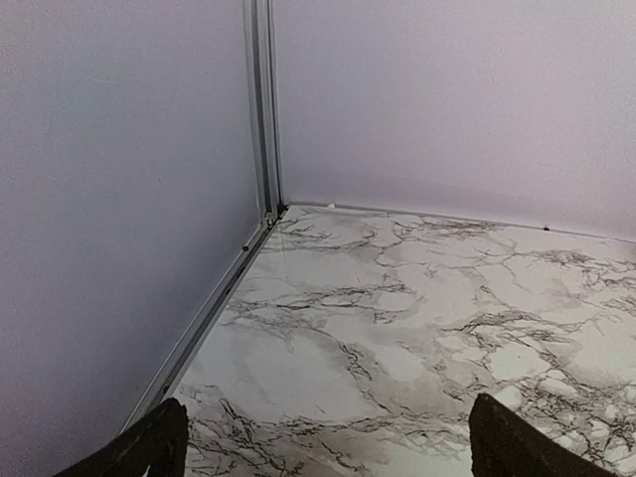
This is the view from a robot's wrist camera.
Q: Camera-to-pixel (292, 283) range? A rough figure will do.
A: 34 cm
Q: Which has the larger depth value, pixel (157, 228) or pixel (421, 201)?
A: Pixel (421, 201)
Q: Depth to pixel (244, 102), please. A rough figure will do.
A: 42 cm
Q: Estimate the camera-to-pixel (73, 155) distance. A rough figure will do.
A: 18 cm
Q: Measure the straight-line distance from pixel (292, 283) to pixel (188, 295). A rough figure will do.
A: 12 cm
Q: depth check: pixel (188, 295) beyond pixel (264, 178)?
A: No
